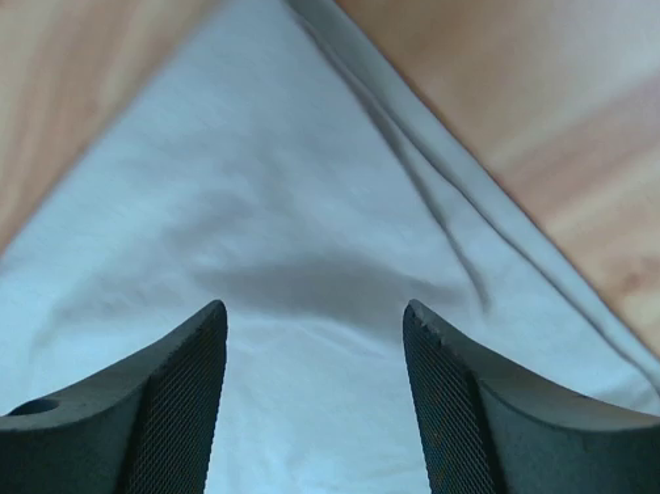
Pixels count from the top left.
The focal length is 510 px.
Check the photo: how much farther is point (x=257, y=319) than point (x=168, y=72)?
=> Around 66 mm
Say the depth of point (x=192, y=389).
=> Around 106 mm
How far does point (x=331, y=464) lie from the point of view of this shot?
=> Around 291 mm
What's the extra depth of point (x=135, y=349) beyond point (x=343, y=102)?
=> Around 109 mm
Report the point-to-point distance between point (x=168, y=72) and point (x=331, y=464).
=> Around 229 mm
Estimate, in the real 3D scene, the distance from point (x=192, y=389) to point (x=394, y=282).
=> Around 105 mm
Point (x=394, y=282) — depth?
=> Around 195 mm
